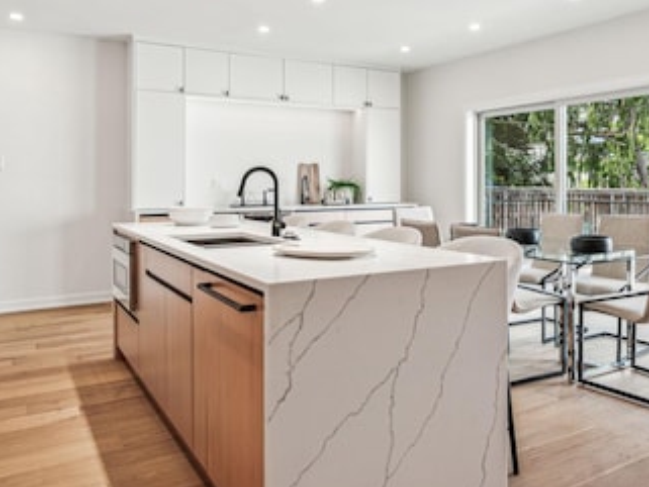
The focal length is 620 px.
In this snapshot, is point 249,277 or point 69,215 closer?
point 249,277

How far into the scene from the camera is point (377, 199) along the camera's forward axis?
23.2 feet

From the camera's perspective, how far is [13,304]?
5852mm

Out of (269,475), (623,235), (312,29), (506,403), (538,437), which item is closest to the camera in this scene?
(269,475)

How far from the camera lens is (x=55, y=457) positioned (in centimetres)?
279

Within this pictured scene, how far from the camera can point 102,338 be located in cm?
477

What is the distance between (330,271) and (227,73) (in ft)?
15.6

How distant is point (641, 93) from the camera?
15.5ft

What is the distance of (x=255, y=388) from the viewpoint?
1779 mm

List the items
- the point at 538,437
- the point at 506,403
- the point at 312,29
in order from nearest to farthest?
the point at 506,403
the point at 538,437
the point at 312,29

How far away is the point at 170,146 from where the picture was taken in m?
5.91

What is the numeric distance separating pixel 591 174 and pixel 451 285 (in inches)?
159

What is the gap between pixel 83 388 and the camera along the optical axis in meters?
3.64

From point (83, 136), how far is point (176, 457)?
13.4 ft

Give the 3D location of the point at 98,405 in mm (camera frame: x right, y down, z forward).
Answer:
(-1141, 811, 3380)

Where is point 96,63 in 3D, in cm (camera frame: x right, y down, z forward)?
(-214, -172, 593)

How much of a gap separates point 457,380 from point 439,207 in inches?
201

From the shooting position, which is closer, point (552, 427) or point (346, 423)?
point (346, 423)

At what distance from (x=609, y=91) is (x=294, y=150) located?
3.41m

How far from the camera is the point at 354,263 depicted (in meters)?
2.03

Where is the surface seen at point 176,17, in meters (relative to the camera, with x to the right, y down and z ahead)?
(-1.20, -1.87, 5.02)

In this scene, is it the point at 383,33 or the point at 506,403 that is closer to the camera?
the point at 506,403

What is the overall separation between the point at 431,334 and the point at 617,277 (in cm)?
286
